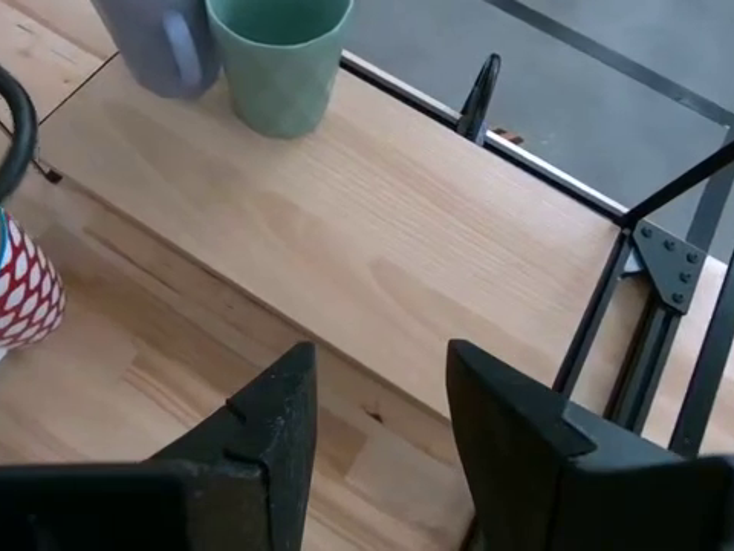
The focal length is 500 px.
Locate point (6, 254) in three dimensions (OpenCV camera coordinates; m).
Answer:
(-0.193, -0.011, 0.254)

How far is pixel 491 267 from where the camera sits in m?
0.360

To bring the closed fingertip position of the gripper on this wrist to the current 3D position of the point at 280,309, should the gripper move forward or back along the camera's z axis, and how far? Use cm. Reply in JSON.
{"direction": "forward", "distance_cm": 21.7}

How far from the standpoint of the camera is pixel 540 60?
166.0 cm

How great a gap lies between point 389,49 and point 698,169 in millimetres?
1440

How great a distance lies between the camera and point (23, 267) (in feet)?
0.890

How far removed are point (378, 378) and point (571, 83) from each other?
5.311 feet

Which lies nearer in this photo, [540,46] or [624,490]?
[624,490]

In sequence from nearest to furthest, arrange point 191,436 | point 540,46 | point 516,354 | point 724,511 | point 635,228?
point 724,511 < point 191,436 < point 516,354 < point 635,228 < point 540,46

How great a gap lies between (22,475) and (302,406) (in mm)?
46

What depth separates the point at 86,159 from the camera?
0.344m

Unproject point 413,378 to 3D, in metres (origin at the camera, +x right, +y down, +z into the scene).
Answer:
(0.030, 0.067, 0.324)

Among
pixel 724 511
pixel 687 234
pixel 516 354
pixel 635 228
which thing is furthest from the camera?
pixel 687 234

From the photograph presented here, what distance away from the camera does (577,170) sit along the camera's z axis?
4.980ft

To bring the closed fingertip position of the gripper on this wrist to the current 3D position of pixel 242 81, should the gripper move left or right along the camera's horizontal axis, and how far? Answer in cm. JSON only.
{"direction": "left", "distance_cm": 8.5}

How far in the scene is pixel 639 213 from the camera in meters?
0.373

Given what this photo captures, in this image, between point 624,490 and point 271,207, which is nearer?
point 624,490

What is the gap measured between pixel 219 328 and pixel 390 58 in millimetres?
1433

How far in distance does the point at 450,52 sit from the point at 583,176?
22.77 inches

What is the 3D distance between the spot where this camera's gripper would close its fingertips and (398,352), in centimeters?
22.2

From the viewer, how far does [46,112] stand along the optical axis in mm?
402

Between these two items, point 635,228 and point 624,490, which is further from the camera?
point 635,228

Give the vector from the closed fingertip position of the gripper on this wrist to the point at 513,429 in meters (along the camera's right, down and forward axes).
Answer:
(0.018, 0.004, -0.033)

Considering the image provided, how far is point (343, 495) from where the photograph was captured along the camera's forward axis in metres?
0.334

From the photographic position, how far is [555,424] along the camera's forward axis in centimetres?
7.0

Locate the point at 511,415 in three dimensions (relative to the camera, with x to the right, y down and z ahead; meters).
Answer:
(0.022, 0.021, 0.076)

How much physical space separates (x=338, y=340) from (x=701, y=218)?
160.3 cm
